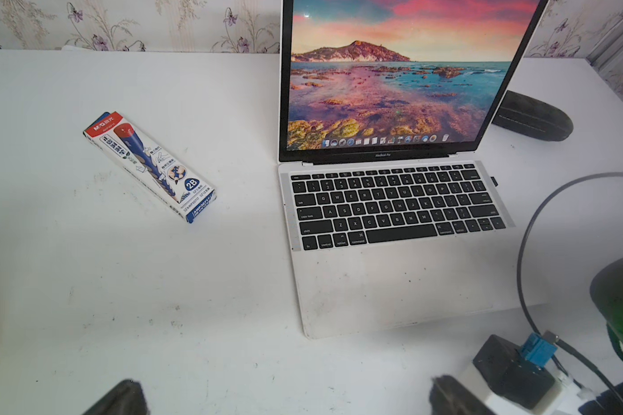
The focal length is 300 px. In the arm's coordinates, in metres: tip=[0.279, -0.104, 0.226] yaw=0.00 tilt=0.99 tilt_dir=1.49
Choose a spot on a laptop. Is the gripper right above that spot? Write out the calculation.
Laptop: pixel (398, 203)
Where the gripper would land: (261, 400)
Error right in the image ≈ 0.170 m
Error up in the image ≈ 0.213 m
Image right, in the arm's axes = (cos(yaw), sin(yaw)) = (cos(0.00), sin(0.00)) = (1.000, 0.000)
Image up, in the arm's axes = (-sin(yaw), cos(yaw)) = (0.000, 1.000)
Move = error right · image right + error up · image up = 0.170 · (1.000, 0.000) + 0.213 · (0.000, 1.000) = (0.170, 0.213) m
Goal = tip + move = (0.279, -0.104) + (0.170, 0.213) = (0.449, 0.109) m
Distance to move = √(0.170² + 0.213²) = 0.273 m
Lined up (within 0.02 m)? 0.273 ≥ 0.02, so no
